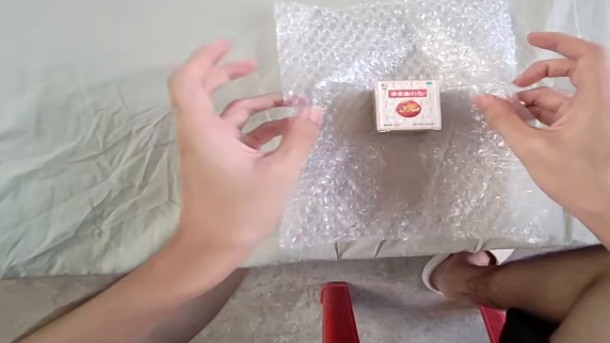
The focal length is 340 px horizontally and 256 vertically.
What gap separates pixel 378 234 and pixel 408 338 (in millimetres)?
703

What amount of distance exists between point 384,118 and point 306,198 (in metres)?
0.100

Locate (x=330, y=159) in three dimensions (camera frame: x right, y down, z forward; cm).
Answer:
(2.1, -1.3, 26.1)

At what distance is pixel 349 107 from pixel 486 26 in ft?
0.449

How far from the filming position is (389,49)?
0.812ft

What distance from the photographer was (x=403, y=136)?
0.258 m

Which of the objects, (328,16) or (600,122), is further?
(328,16)

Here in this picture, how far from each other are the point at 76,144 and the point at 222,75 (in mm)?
158

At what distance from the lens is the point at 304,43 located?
0.254 metres

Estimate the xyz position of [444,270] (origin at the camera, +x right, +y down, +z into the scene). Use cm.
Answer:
(28.2, 25.8, 69.3)

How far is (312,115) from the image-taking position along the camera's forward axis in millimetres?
214

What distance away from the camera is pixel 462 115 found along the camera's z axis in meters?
0.241

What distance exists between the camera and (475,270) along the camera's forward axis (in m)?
0.572

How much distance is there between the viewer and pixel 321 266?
32.16 inches

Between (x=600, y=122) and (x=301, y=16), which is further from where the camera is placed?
(x=301, y=16)

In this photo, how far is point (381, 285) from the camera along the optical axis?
798 mm

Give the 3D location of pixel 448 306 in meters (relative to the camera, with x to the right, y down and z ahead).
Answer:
(0.323, 0.390, 0.787)

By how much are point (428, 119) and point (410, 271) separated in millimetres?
677

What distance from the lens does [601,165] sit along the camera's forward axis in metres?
0.151

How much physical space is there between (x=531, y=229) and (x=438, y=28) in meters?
0.212
